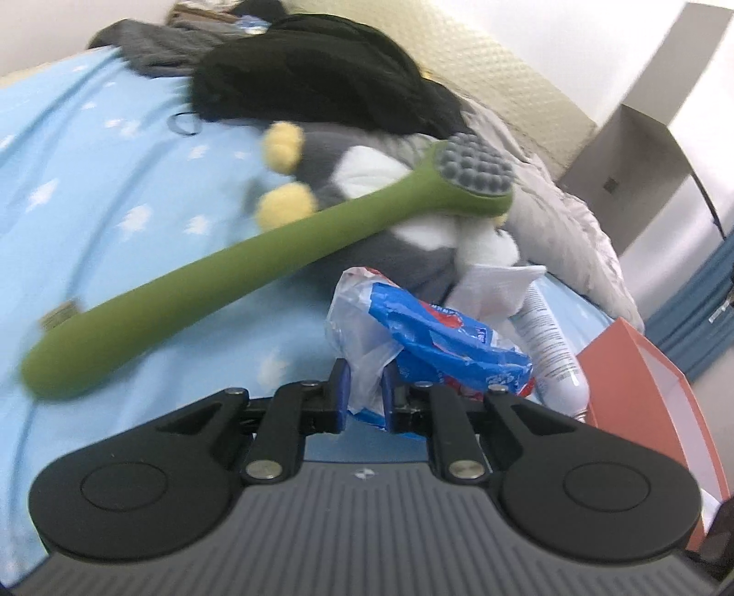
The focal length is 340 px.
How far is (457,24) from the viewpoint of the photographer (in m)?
1.359

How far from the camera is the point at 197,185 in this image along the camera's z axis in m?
0.310

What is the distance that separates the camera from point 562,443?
0.203 feet

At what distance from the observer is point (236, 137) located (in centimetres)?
41.3

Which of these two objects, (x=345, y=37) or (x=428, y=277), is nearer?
(x=428, y=277)

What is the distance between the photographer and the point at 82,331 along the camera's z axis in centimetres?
13.2

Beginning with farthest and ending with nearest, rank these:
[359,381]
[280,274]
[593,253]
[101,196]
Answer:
[593,253]
[101,196]
[280,274]
[359,381]

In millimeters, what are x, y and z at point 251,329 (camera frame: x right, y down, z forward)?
(-83, 31, 236)

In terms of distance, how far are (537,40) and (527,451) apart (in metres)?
2.134

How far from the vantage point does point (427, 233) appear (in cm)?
29.4

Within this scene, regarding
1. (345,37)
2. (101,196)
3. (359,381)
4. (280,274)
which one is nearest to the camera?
(359,381)

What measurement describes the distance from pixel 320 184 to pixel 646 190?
7.226ft

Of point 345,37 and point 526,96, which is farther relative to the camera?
point 526,96

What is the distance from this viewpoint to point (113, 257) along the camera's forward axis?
208 millimetres

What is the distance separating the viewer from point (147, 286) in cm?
16.0

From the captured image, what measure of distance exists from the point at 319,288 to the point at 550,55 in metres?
2.029

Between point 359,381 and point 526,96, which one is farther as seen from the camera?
point 526,96

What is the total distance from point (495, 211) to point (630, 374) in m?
0.259

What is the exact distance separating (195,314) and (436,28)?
187.5 centimetres

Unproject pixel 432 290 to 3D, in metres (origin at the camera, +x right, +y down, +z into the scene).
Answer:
(0.060, 0.004, 0.313)

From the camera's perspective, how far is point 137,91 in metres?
0.381

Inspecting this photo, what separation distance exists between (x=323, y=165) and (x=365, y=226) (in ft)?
0.316

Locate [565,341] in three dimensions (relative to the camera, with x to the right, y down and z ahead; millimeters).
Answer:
(241, 67, 365)
